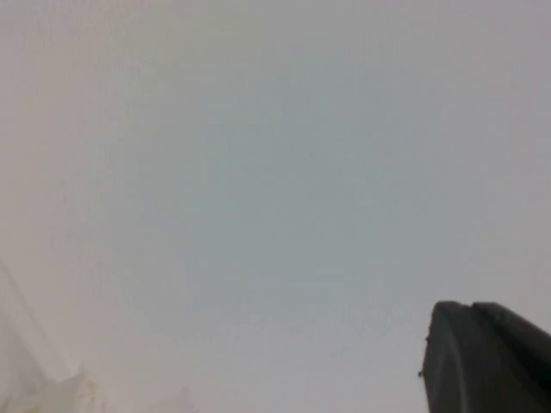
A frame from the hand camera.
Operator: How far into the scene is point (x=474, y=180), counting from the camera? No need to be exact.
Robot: Approximately 53 cm
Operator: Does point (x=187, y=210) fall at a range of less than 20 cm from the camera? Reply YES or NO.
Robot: NO
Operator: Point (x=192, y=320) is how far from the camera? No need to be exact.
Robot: Approximately 56 cm
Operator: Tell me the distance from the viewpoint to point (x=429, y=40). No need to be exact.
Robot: Approximately 50 cm
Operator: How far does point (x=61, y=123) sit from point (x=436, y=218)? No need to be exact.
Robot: Approximately 38 cm
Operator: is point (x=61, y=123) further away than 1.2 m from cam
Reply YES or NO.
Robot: NO
